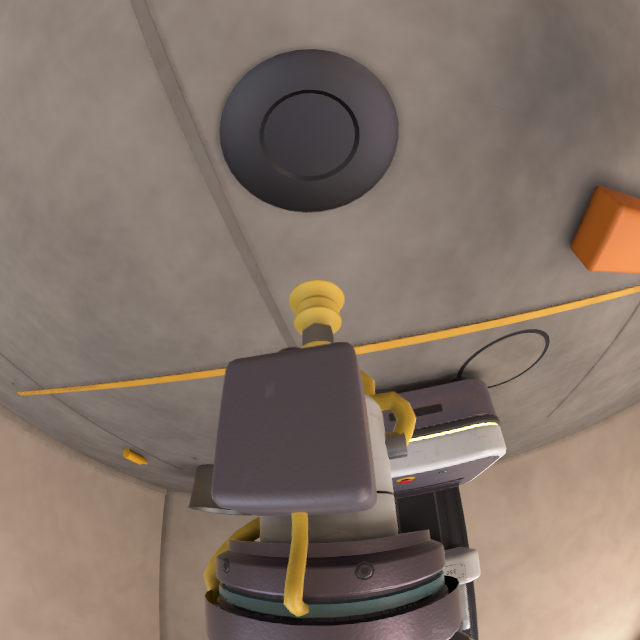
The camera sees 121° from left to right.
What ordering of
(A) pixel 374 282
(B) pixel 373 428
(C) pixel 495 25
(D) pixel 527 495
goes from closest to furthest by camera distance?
(B) pixel 373 428
(C) pixel 495 25
(A) pixel 374 282
(D) pixel 527 495

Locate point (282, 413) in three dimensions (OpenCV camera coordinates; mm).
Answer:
(-7, 19, 58)

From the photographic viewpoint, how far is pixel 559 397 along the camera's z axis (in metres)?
1.075

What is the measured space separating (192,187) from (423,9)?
37.2 centimetres

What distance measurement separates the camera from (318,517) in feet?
0.200

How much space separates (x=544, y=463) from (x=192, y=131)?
115.23 inches

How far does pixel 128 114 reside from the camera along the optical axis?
26.7 cm

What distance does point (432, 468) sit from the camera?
0.625m

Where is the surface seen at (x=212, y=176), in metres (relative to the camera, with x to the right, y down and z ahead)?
(-0.141, -0.188, 0.351)

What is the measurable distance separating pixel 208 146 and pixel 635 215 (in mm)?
683

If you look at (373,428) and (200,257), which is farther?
(200,257)

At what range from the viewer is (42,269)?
0.425 meters

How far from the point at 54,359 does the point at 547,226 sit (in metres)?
1.264

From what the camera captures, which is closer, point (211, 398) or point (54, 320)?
point (54, 320)

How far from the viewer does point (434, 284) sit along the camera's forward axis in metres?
0.522

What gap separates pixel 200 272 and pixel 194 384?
40.2 centimetres

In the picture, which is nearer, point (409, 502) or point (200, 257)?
point (200, 257)

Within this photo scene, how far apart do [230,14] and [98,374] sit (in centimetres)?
90.7

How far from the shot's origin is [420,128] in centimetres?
31.4

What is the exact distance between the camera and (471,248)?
0.460 metres

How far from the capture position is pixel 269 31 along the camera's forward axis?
219 millimetres

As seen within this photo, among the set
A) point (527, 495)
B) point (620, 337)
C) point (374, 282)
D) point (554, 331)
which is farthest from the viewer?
point (527, 495)

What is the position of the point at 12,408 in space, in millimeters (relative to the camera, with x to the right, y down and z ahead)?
(-1759, 506, 1036)
